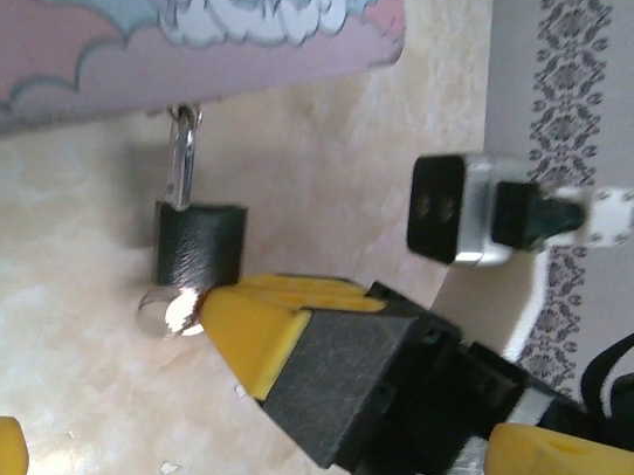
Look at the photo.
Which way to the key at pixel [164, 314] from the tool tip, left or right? left
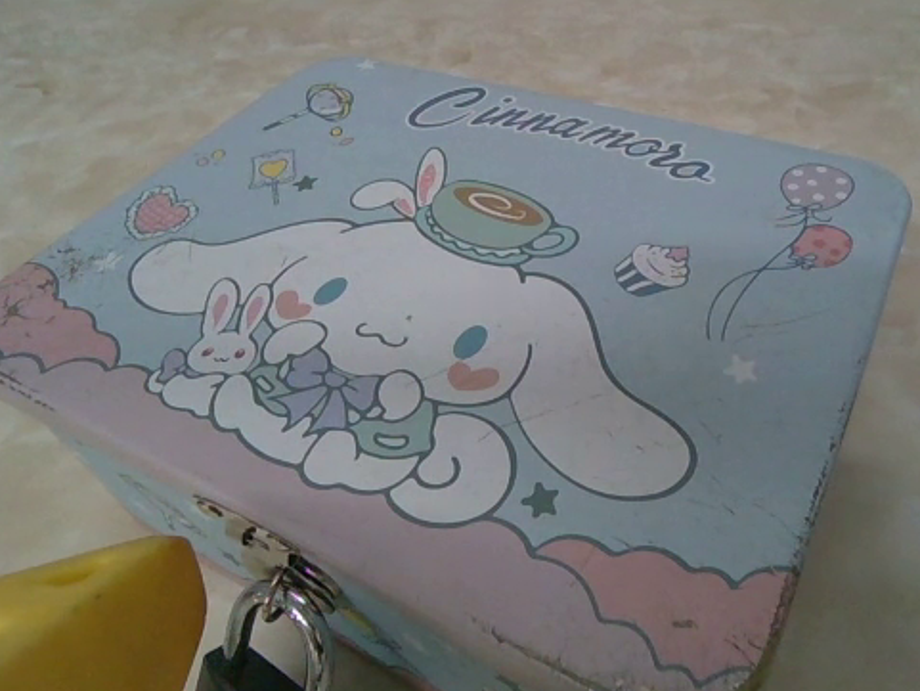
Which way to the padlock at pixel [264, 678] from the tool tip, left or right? left
